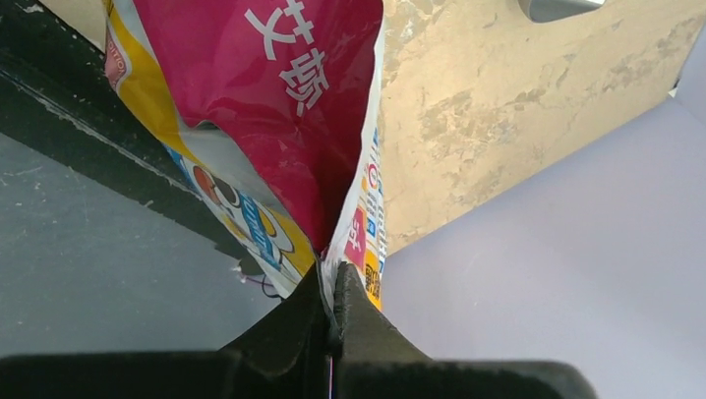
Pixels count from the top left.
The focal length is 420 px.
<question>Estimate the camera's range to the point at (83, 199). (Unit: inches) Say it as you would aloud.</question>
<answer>seventeen inches</answer>
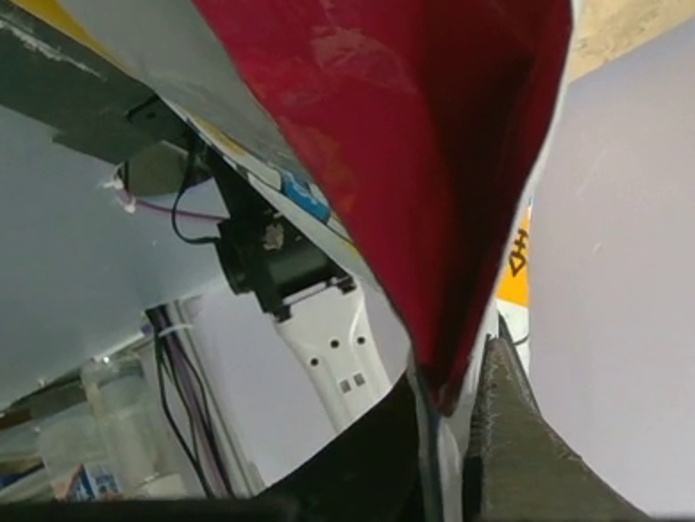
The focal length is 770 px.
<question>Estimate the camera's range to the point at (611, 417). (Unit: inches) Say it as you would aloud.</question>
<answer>thirty inches</answer>
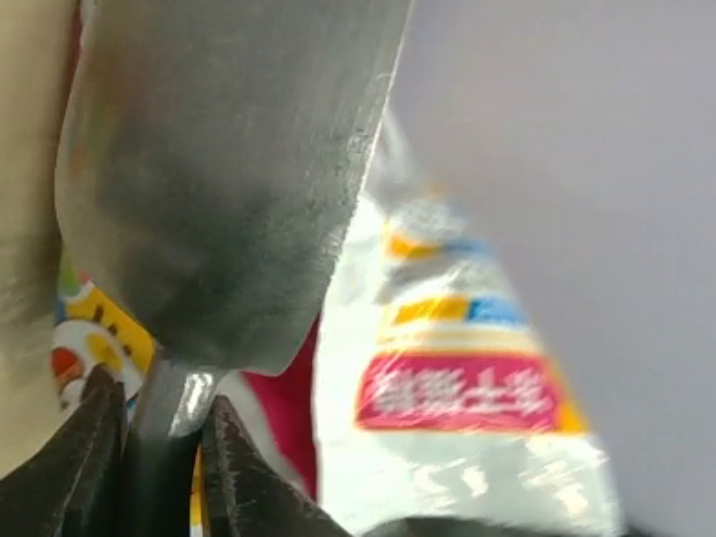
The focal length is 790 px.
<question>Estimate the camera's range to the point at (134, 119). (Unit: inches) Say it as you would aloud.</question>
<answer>four inches</answer>
